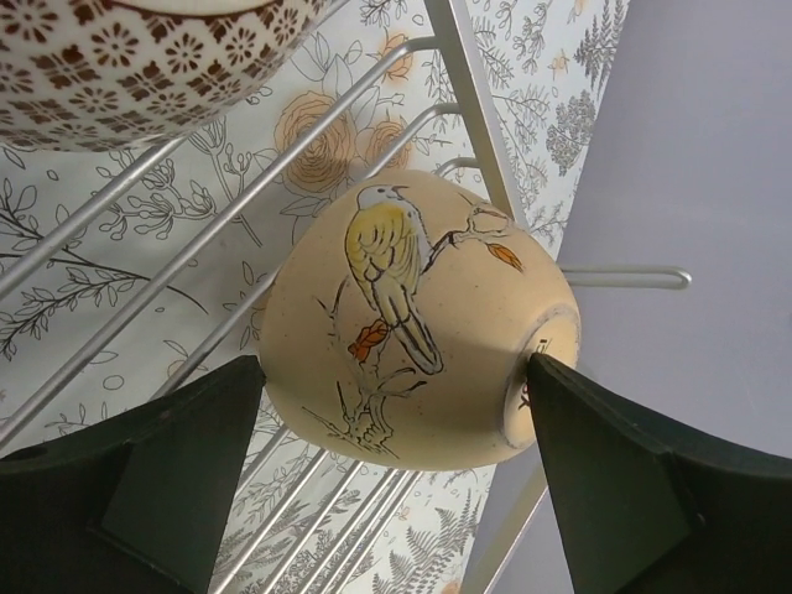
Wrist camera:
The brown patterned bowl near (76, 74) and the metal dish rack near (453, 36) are 10.5 cm apart.
